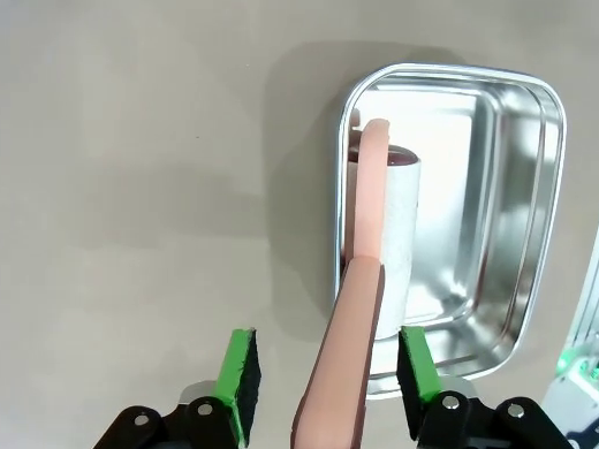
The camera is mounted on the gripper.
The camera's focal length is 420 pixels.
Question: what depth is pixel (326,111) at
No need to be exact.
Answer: 9in

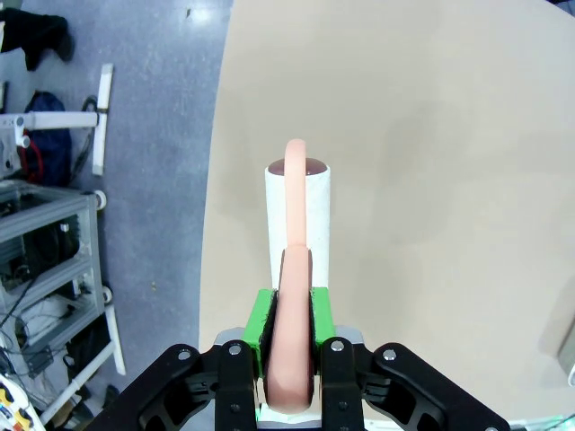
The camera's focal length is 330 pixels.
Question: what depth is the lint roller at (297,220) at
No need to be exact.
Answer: 7in

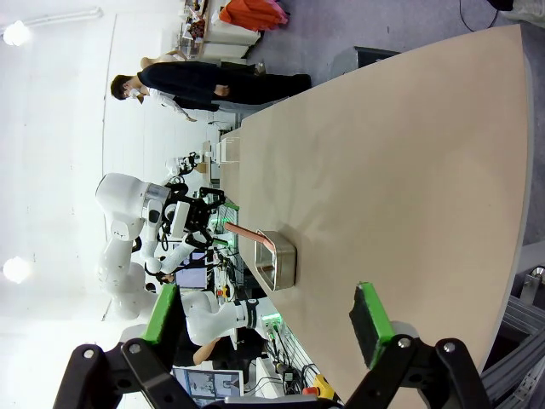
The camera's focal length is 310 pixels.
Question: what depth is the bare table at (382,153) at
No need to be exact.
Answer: 16in

